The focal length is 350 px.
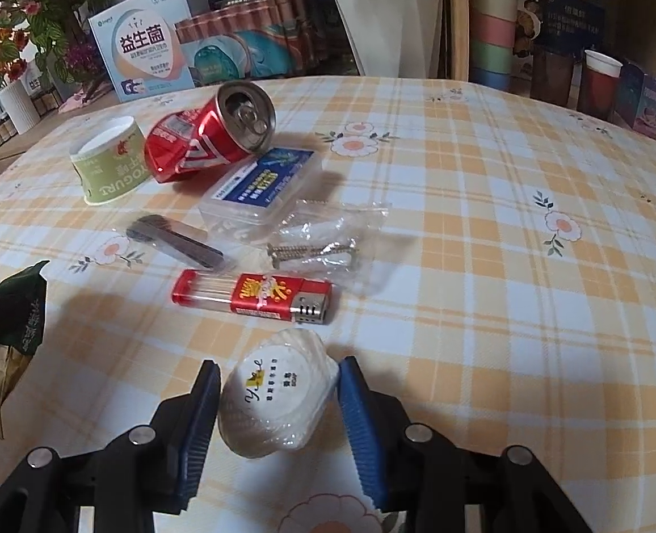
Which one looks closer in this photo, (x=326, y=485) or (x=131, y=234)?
(x=326, y=485)

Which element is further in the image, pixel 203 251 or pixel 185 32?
pixel 185 32

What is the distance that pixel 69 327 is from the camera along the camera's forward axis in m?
0.17

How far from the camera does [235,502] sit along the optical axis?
10.9 centimetres

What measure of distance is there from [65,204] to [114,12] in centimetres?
52.7

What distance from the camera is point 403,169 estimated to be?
0.828 ft

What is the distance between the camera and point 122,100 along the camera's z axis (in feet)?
2.13

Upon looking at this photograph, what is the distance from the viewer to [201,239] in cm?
21.3

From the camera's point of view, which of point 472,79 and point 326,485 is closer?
point 326,485

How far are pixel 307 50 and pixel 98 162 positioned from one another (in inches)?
15.71

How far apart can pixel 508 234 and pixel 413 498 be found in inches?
7.05

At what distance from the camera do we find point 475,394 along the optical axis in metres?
0.13

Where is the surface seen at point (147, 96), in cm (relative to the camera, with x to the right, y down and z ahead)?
(-38.0, -38.3, 62.9)

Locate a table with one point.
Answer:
[533, 272]

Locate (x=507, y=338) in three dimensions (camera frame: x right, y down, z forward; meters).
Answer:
(0.088, 0.033, 0.151)

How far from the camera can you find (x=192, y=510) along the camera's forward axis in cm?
10.5

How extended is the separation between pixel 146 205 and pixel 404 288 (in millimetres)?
208

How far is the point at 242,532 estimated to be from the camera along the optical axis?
10.0 cm
